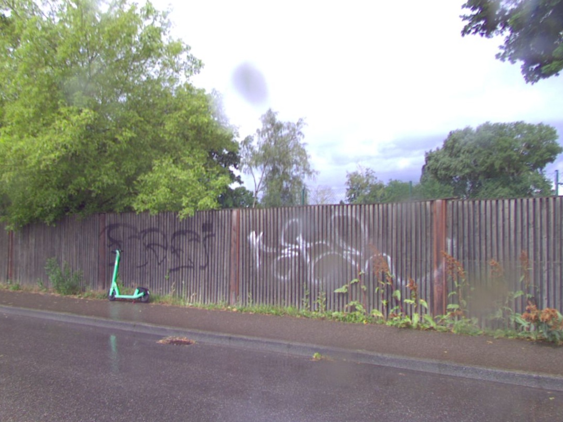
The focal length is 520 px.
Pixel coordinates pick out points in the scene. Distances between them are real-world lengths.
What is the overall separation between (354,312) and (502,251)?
2545 mm

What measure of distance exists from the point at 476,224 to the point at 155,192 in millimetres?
6860

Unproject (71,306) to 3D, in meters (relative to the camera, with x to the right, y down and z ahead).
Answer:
(-5.37, 2.38, 12.74)

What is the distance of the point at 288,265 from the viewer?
10.3 metres

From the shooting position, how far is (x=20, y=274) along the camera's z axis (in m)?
14.2

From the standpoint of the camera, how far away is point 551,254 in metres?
8.41

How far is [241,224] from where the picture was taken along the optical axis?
1083 cm

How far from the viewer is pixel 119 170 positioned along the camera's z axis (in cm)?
1259

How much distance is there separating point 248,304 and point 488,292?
435 cm

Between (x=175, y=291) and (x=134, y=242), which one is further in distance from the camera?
(x=134, y=242)

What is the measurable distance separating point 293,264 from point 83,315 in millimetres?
5911

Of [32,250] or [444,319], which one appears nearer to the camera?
[444,319]

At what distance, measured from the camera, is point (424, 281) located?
9077 millimetres

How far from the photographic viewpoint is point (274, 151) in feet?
243

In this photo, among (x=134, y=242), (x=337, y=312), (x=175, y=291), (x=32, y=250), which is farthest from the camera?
(x=32, y=250)

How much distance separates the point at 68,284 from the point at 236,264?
4.96 metres

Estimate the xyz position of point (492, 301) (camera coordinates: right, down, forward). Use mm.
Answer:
(2843, 1215, 7717)

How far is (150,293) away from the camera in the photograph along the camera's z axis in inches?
444

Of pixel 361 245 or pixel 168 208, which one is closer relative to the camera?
pixel 361 245

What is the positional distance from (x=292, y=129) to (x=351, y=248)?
232 ft

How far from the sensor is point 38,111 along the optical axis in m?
10.7

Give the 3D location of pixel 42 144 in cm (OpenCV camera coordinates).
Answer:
(-479, -132, 998)

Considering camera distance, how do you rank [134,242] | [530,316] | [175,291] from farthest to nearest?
[134,242] → [175,291] → [530,316]
